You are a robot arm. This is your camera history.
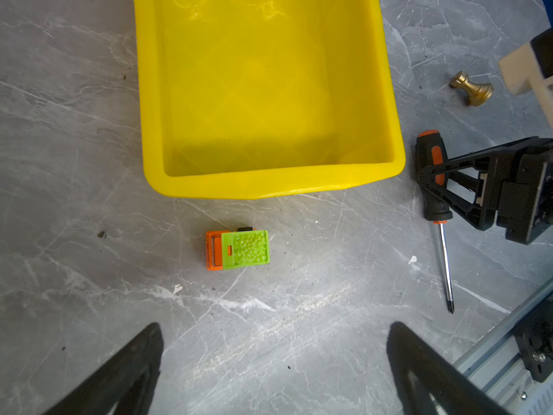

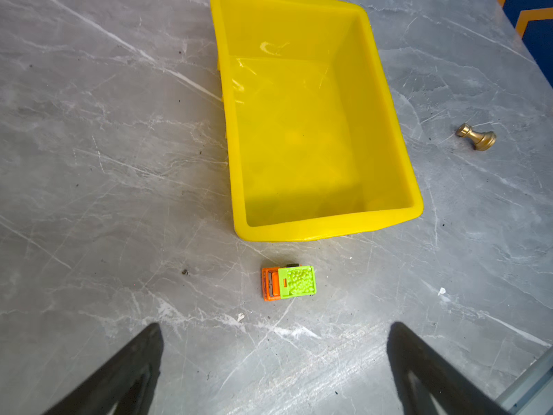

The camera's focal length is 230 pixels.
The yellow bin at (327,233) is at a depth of nineteen centimetres.
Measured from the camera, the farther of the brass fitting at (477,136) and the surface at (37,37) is the brass fitting at (477,136).
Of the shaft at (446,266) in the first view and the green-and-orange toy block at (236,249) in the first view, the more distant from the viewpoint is the shaft.
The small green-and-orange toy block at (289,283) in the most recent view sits twenty-two centimetres from the camera.
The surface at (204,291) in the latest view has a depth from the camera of twenty-three centimetres.
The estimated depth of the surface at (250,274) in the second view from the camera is twenty-four centimetres.
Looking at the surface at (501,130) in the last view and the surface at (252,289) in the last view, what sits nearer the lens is the surface at (252,289) in the last view.
